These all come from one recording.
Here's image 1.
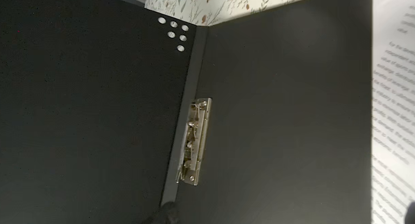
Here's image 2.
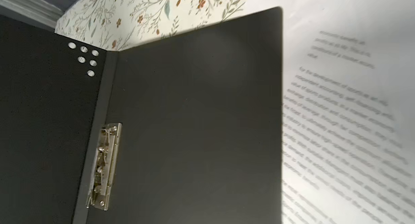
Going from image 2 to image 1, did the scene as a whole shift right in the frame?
yes

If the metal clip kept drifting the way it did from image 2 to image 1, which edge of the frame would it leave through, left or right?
right

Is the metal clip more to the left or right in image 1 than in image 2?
right

